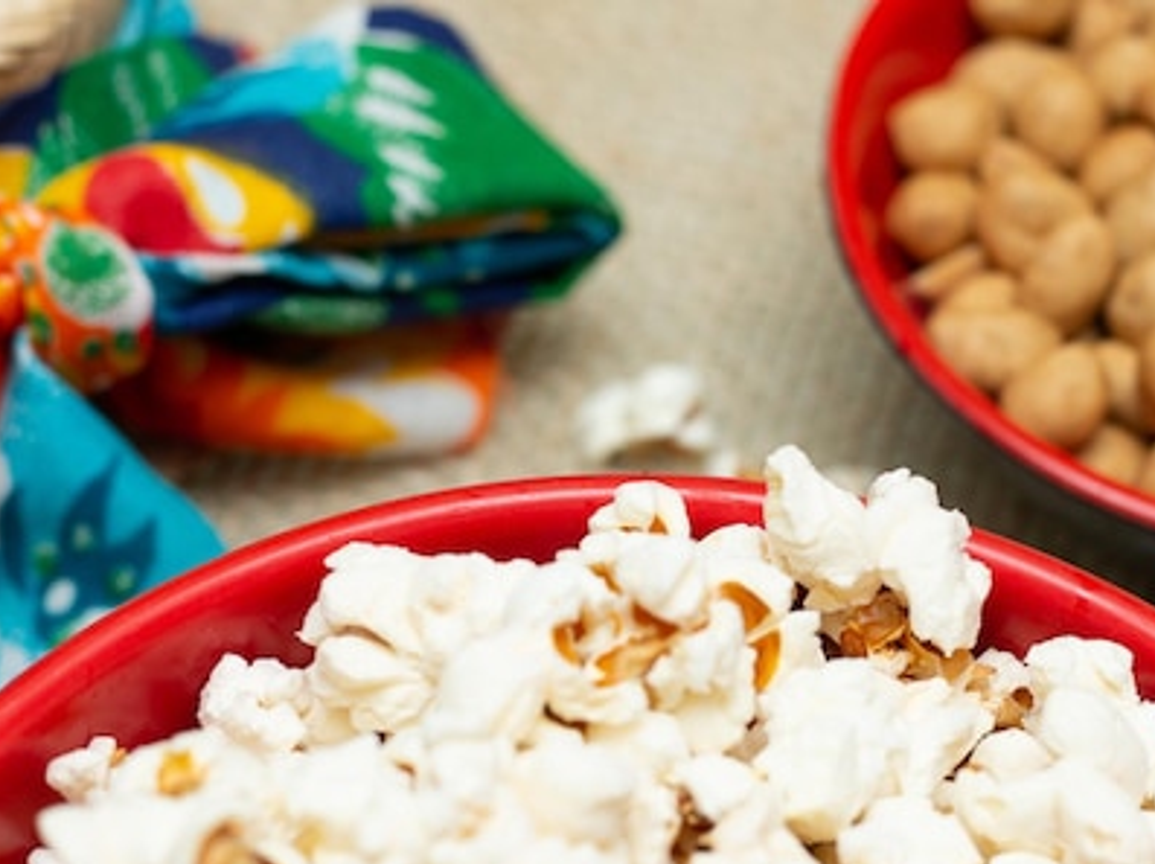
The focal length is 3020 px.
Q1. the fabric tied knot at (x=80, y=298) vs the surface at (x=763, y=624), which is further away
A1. the fabric tied knot at (x=80, y=298)

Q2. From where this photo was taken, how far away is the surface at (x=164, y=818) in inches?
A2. about 12.4 in

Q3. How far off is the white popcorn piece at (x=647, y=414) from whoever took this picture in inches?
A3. about 19.1 in

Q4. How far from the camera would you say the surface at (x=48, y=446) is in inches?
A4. about 17.6 in

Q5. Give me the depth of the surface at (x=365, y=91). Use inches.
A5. about 18.5 in

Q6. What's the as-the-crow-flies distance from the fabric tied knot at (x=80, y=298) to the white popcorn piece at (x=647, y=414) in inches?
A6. about 3.6 in

